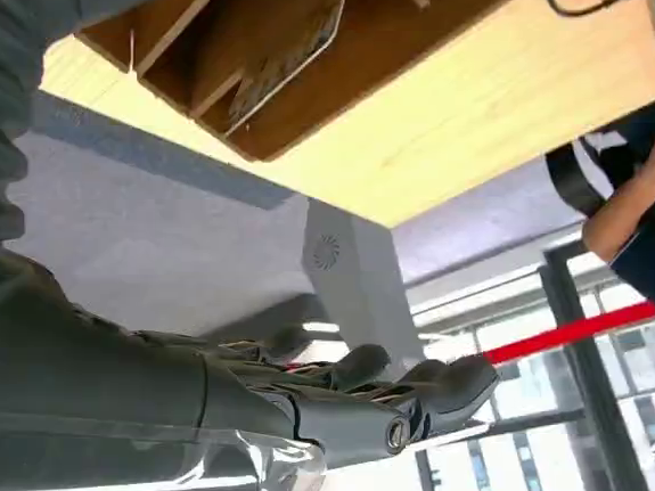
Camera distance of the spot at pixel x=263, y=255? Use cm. I'd estimate 262.1 cm.
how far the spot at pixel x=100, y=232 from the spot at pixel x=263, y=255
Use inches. My estimate is 31.2 in.
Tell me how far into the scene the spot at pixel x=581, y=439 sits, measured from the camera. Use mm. It's roughly 3276 mm from the lens.
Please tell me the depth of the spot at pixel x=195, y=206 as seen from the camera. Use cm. Maybe 203.5 cm.
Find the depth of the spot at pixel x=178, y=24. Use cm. It's 17.9 cm away.
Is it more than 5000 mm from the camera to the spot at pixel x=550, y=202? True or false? false
